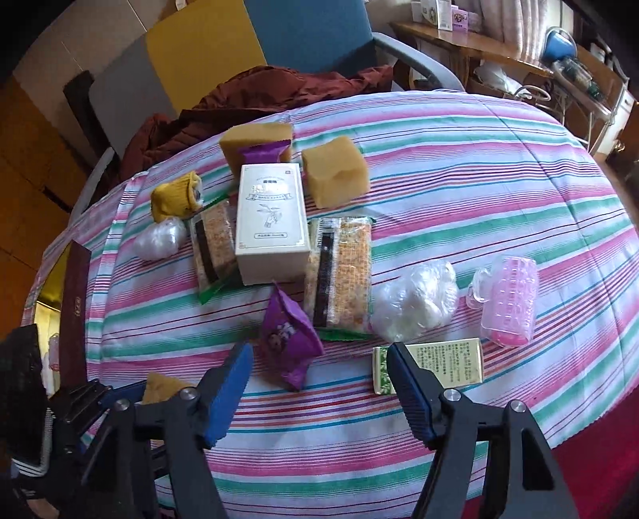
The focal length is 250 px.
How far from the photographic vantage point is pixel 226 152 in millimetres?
242

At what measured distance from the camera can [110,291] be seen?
265mm

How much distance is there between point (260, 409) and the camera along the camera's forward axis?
173 millimetres

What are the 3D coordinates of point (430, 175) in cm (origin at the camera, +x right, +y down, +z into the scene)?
(12.3, -11.4, 23.0)

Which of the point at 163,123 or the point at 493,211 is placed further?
the point at 163,123

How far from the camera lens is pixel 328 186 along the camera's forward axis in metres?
0.21

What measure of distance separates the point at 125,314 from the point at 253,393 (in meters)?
0.21

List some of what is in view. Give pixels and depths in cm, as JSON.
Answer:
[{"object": "striped cloth", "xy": [459, 192], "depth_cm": 21.6}]

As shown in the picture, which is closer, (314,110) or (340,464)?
(340,464)

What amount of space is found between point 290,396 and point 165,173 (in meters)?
0.41

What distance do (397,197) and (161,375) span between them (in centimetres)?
27.9

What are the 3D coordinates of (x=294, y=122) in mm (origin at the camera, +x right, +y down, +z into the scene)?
(-34, -234, 310)

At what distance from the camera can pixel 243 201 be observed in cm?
17.9

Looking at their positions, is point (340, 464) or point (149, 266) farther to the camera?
point (149, 266)

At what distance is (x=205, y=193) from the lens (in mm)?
287

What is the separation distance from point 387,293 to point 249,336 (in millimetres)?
119

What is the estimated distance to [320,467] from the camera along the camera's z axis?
0.15 metres

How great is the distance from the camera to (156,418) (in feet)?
0.20
